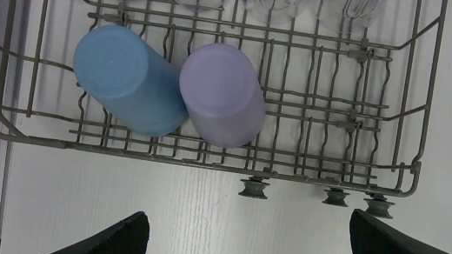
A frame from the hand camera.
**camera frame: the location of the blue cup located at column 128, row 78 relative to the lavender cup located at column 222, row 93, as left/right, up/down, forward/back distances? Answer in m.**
0.074 m left, 0.012 m up and 0.001 m back

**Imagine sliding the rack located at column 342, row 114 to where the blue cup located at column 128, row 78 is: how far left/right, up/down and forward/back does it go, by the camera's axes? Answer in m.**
0.204 m left, 0.003 m up and 0.138 m back

